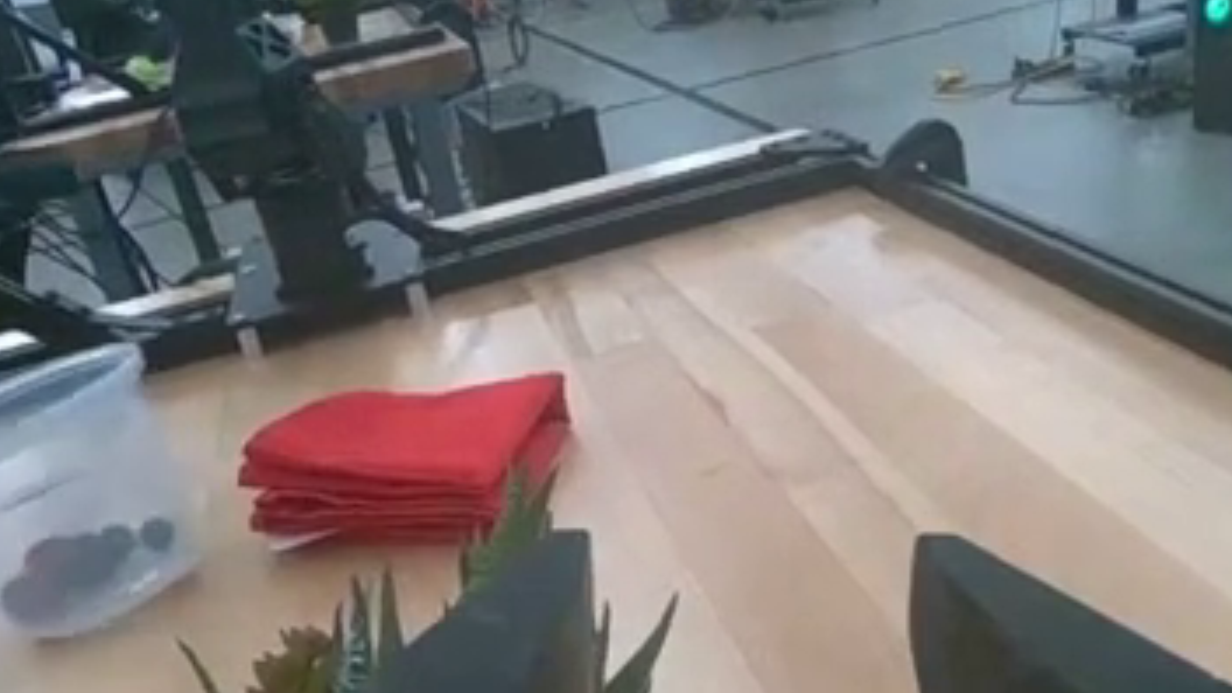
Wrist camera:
the red cloth longest visible dimension:
13.7 cm.
estimated depth of the red cloth:
47.6 cm.
